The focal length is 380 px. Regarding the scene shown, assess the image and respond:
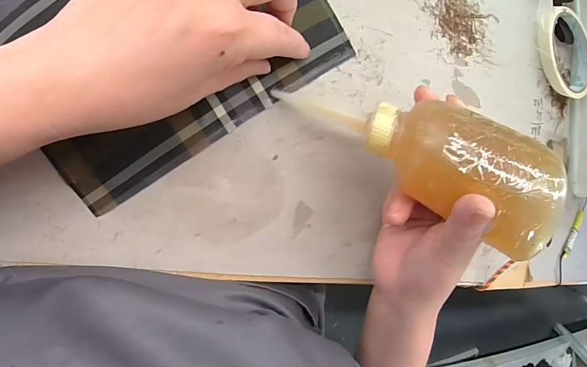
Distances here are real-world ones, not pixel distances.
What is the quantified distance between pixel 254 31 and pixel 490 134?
0.125m

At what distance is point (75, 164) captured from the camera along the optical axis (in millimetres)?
198

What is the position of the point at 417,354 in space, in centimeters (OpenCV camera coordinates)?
(10.3, 12.1, 26.1)

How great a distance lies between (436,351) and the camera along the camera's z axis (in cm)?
213.7

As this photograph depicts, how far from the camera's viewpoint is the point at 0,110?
0.368 ft

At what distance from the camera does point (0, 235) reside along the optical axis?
0.616ft

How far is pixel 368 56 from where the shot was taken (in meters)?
0.249

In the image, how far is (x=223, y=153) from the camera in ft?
0.756

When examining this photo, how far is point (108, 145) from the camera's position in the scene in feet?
0.661

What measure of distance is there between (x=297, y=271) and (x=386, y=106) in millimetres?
133

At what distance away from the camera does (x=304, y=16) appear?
0.225 metres

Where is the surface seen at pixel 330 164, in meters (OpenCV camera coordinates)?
(0.026, -0.013, 0.260)

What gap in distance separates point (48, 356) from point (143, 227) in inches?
4.30

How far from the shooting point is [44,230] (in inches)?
7.88

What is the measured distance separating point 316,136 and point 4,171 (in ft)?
0.652

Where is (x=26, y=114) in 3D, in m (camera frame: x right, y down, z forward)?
(-0.099, -0.031, 0.119)
